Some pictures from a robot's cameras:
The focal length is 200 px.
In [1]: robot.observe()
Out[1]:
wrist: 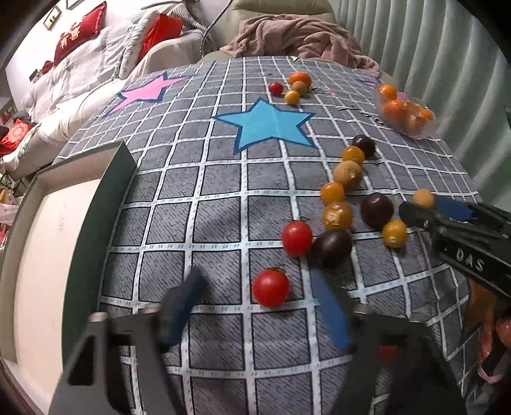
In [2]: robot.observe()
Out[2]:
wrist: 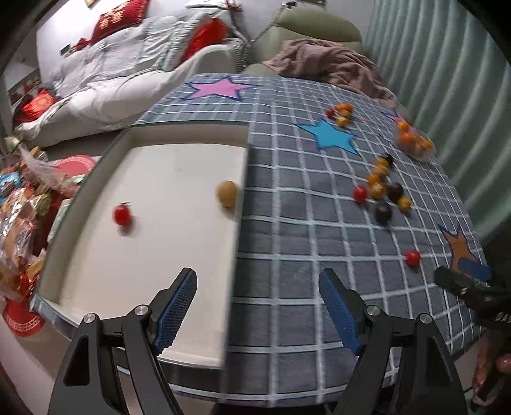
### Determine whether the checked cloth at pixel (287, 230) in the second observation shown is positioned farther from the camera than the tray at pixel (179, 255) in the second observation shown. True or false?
True

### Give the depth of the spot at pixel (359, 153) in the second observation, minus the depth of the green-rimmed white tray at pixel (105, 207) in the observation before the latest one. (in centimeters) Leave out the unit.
17.8

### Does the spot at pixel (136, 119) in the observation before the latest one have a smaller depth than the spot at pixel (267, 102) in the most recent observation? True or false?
True

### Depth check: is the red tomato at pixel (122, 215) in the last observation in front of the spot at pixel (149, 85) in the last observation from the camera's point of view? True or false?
True

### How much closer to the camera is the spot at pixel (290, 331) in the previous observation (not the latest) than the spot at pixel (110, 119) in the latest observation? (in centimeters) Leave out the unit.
81.8

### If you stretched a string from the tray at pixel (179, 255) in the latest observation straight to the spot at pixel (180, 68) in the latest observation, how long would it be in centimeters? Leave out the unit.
104.1

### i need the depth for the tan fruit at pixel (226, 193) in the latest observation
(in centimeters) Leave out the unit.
19.4

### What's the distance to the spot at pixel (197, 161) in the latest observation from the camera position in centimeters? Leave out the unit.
24.6

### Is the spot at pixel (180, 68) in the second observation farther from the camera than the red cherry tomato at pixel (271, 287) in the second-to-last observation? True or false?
True

